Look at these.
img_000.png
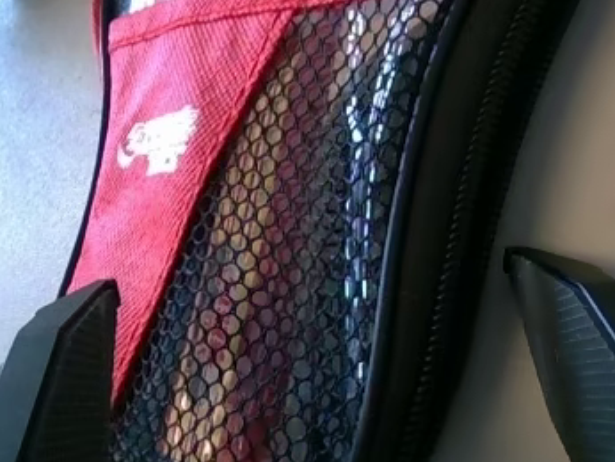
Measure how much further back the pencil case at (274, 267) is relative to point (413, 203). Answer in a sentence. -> Subtracting the depth of point (413, 203) from that of the pencil case at (274, 267) gives 2.0 cm.
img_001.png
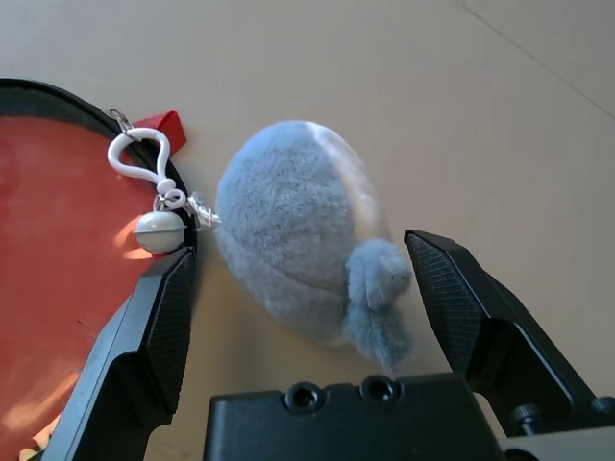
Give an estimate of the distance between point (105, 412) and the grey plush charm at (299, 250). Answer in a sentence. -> A straight line from point (105, 412) to the grey plush charm at (299, 250) would be 7.4 cm long.
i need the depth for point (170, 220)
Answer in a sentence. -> The distance between the lens and point (170, 220) is 16.7 cm.
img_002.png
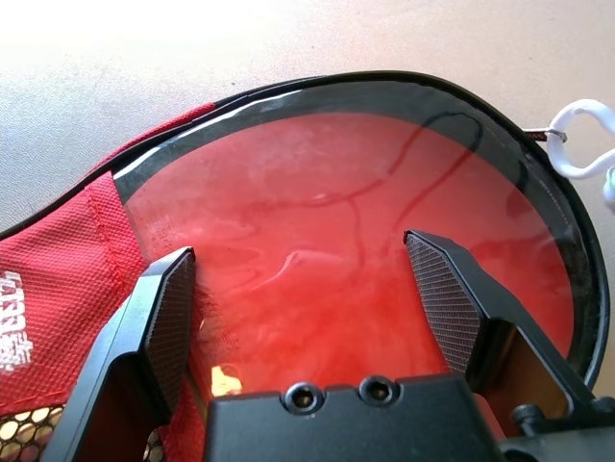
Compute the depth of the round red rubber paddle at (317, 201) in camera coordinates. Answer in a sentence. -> Measured from the camera, the round red rubber paddle at (317, 201) is 14.3 cm away.
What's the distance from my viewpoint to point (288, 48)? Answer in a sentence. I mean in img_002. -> The camera sees point (288, 48) at a depth of 18.6 cm.
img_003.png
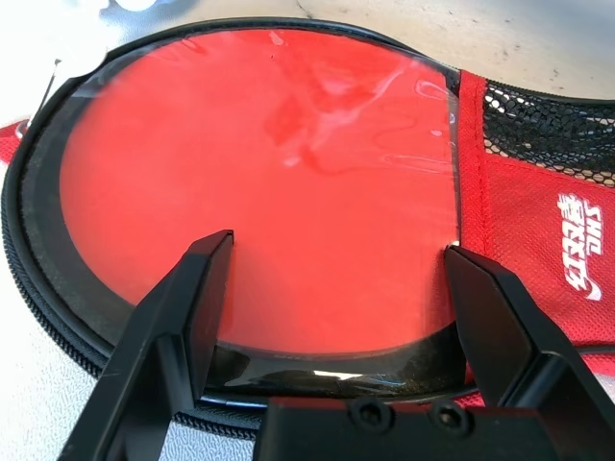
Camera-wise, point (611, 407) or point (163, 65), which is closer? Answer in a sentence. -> Comparing how far point (611, 407) and point (163, 65) are from the camera, the nearer is point (611, 407).
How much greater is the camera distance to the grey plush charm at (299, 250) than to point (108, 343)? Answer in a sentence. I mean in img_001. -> Relative to point (108, 343), the grey plush charm at (299, 250) is further back by 4.8 cm.
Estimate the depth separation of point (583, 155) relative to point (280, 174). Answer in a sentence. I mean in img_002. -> The depth gap between point (280, 174) and the farther point (583, 155) is 3.3 cm.
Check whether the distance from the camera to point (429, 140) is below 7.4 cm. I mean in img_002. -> nope
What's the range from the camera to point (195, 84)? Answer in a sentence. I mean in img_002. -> Seen from the camera, point (195, 84) lies at a depth of 17.0 cm.
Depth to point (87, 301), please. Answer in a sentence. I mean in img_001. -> The depth at point (87, 301) is 16.7 cm.
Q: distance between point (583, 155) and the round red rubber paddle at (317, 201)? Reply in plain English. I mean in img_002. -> Straight-line distance, point (583, 155) to the round red rubber paddle at (317, 201): 13.5 cm.
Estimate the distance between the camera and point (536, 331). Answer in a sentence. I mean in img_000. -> Point (536, 331) appears at a camera distance of 12.3 cm.
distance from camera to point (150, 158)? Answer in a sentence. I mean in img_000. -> The image puts point (150, 158) at a depth of 19.5 cm.
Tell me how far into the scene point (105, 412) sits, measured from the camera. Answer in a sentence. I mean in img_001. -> As far as I can tell, point (105, 412) is 7.3 cm from the camera.
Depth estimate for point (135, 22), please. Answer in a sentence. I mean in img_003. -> As far as I can tell, point (135, 22) is 20.5 cm from the camera.
